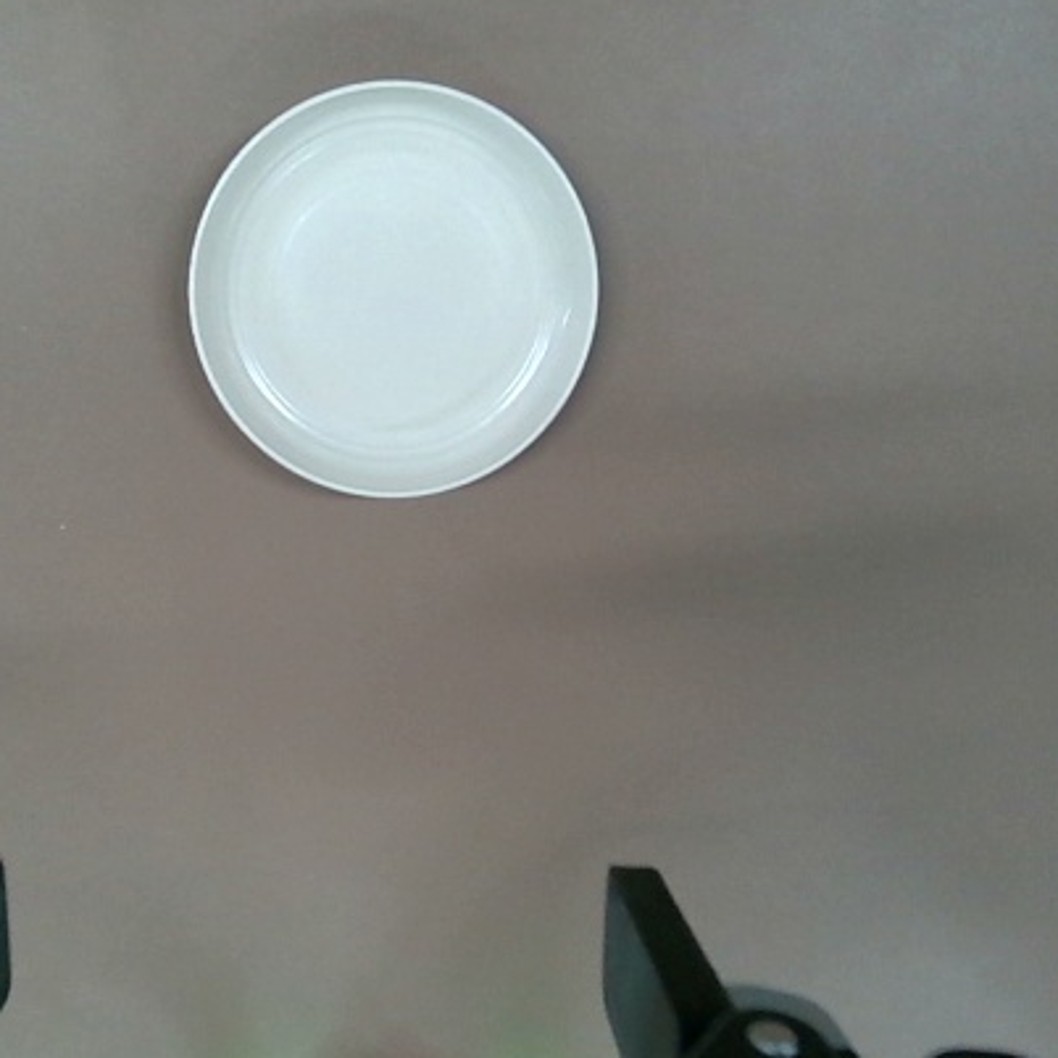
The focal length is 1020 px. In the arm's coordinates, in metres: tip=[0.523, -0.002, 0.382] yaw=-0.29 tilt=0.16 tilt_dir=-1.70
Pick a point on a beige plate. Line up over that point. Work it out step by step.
Beige plate: pixel (396, 290)
Where the gripper would land: (335, 442)
Gap right in the picture ~ 0.032 m
Gap up in the picture ~ 0.076 m
Picture right, in the arm's axes = (cos(yaw), sin(yaw)) = (cos(-0.29), sin(-0.29)) = (0.958, -0.286)
Picture up, in the arm's axes = (-sin(yaw), cos(yaw)) = (0.286, 0.958)
Move = gap right * picture right + gap up * picture up = 0.032 * (0.958, -0.286) + 0.076 * (0.286, 0.958) = (0.052, 0.064) m
Goal = tip + move = (0.523, -0.002) + (0.052, 0.064) = (0.575, 0.062) m
Distance to move = sqrt(0.052**2 + 0.064**2) = 0.082 m
Already lined up (within 0.02 m)? 0.082 >= 0.02, so no
